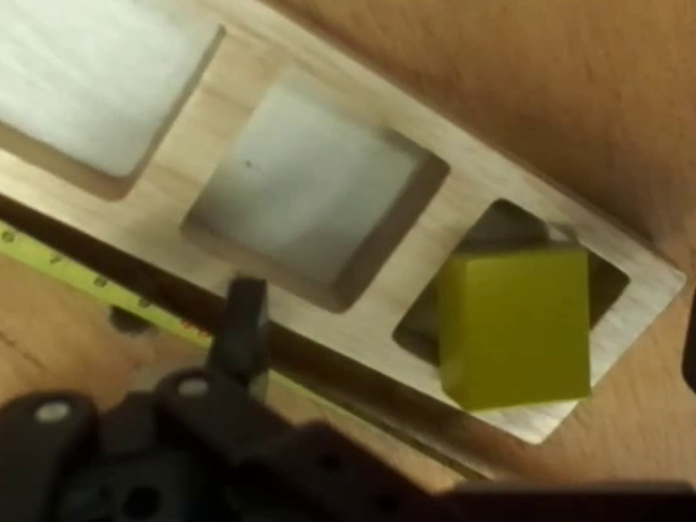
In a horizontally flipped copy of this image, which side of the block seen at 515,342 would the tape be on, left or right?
right
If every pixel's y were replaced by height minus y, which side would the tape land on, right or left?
left
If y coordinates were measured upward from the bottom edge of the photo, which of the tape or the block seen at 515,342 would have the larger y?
the tape
